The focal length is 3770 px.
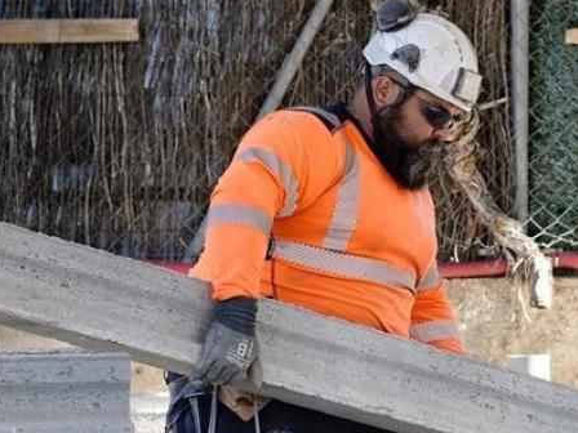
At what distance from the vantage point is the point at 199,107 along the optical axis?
76.3 ft

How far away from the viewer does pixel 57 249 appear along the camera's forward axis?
10.2 meters

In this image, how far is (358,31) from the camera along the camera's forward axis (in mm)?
23058

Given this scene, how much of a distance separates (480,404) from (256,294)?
4.37ft

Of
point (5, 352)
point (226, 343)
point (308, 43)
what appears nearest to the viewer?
point (226, 343)

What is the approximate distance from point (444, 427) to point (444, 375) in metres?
0.16

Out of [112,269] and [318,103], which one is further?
[318,103]

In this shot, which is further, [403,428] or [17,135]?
[17,135]

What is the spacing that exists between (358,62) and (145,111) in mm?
1373

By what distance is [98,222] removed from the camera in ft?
76.6

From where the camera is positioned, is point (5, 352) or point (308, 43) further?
point (308, 43)

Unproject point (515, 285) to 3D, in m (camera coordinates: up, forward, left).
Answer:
(-0.42, 22.95, -1.38)

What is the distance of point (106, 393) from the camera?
13626mm

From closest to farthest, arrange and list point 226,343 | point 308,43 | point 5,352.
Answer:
point 226,343 < point 5,352 < point 308,43

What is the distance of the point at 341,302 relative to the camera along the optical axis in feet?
38.3

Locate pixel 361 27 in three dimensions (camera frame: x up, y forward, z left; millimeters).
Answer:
(1156, 23042, -446)

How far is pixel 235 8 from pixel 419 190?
11.1 meters

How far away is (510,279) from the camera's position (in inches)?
908

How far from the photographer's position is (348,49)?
23.1 m

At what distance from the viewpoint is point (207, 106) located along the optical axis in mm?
23234

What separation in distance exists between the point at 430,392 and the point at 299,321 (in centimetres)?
73

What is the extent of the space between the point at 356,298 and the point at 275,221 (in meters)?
0.46

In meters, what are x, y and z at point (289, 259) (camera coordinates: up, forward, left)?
(-0.13, 11.49, 0.00)
